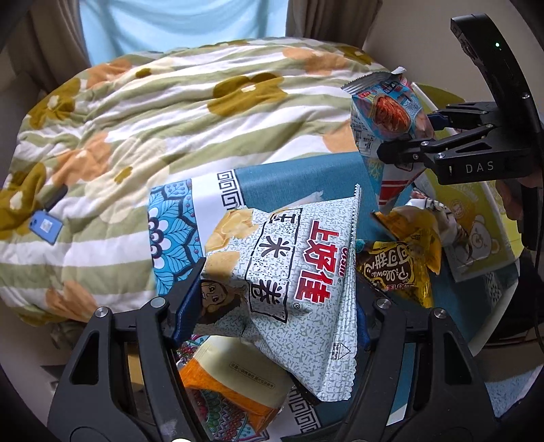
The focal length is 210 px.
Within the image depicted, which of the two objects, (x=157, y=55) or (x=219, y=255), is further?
(x=157, y=55)

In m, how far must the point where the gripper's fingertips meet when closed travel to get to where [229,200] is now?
0.140

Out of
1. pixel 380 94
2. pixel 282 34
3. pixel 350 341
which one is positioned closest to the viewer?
pixel 350 341

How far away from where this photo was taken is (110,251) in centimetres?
38.3

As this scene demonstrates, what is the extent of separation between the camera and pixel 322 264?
0.085 metres

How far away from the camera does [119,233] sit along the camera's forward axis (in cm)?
40.2

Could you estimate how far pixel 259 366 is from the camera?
0.135 m

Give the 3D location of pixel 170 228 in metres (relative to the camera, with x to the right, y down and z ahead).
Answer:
(-0.121, 0.024, 0.229)

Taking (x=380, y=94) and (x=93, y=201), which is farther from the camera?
(x=93, y=201)

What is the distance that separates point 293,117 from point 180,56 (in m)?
0.603

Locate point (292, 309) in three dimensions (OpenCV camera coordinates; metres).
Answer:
(0.008, 0.038, 0.073)

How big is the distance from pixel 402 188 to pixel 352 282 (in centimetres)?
12.2

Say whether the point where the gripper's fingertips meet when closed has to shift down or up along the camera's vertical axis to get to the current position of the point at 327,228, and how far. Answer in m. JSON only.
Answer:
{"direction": "up", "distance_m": 0.025}

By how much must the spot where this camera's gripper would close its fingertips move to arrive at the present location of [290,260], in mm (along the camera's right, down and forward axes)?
(8, -13, -44)

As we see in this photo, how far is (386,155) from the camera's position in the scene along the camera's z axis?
14.3 centimetres

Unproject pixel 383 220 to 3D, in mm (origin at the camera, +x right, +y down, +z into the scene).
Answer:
(134, 13, 226)

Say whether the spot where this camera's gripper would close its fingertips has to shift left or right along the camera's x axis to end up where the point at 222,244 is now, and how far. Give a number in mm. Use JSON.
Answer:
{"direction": "left", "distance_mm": 24}

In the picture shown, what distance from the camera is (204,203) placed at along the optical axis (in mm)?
248

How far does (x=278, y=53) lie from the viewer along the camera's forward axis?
2.245 feet

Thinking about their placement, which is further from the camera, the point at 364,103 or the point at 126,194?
the point at 126,194

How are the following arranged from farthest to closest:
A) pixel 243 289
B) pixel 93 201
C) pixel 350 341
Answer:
pixel 93 201 > pixel 243 289 > pixel 350 341

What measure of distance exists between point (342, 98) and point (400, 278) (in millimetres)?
669

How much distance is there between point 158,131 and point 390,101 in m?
0.582

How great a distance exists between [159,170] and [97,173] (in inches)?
8.70

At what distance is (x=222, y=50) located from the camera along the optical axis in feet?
2.271

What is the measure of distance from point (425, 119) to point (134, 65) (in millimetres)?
1060

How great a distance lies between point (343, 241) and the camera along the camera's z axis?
0.094 m
